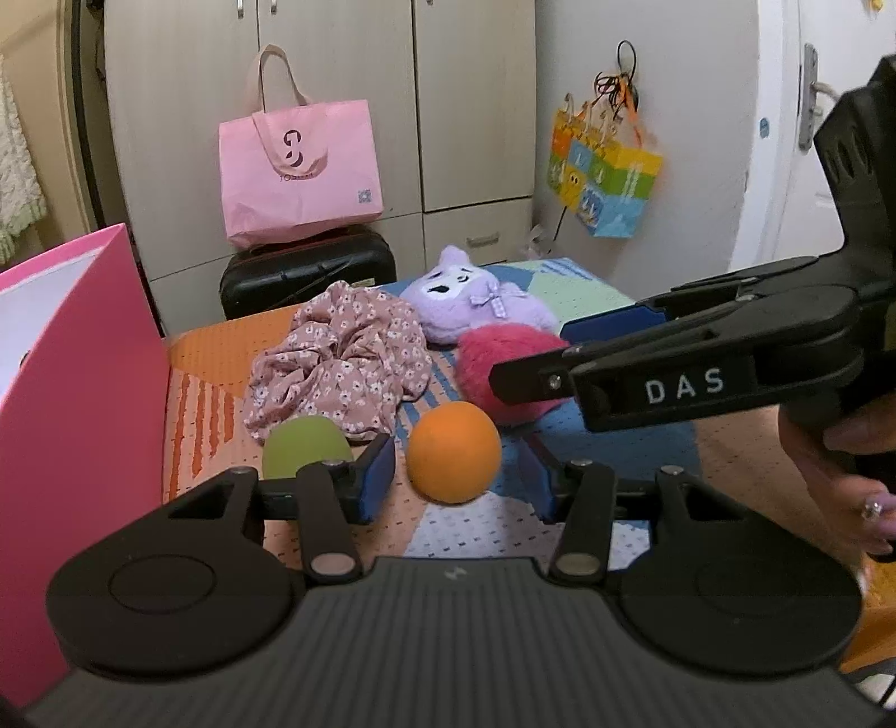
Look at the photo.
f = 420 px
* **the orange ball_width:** 3.9 centimeters
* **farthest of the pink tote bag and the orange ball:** The pink tote bag
